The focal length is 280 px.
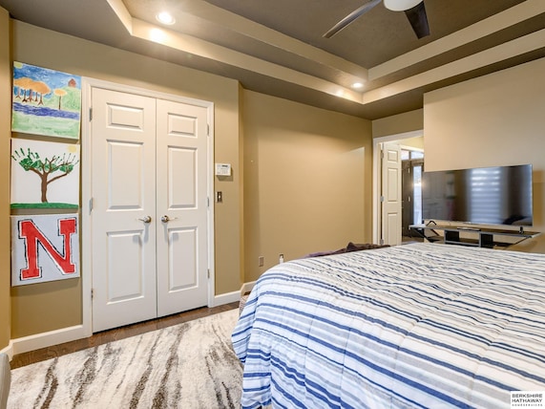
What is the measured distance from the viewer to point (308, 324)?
103 cm

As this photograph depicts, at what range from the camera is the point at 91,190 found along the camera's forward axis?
2447 millimetres

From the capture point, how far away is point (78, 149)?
238 cm

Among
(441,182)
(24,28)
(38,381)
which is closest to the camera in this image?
(38,381)

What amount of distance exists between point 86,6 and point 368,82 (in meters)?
3.14

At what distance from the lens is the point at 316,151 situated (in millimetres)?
4211

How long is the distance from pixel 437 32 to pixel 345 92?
125cm

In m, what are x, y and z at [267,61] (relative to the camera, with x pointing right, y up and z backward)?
(-0.05, 1.59, -3.13)

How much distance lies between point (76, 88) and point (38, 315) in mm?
1864

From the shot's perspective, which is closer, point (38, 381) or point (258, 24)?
point (38, 381)

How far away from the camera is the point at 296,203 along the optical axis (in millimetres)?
4002

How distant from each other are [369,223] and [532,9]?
3.27m

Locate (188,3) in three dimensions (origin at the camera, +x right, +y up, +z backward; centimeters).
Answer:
(-69, 164, -231)

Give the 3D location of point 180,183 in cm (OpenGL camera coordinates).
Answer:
(-94, 21, -291)

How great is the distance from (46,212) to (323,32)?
3.00 m

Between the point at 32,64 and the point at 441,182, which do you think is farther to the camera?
the point at 441,182

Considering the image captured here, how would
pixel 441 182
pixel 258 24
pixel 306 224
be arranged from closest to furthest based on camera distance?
pixel 258 24, pixel 441 182, pixel 306 224

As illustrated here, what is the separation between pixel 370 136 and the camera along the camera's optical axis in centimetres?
500

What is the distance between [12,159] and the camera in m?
2.13

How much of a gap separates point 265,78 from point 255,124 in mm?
598

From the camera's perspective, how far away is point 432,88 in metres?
3.52

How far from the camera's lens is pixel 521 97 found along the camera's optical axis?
291 centimetres

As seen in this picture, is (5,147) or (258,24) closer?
(5,147)
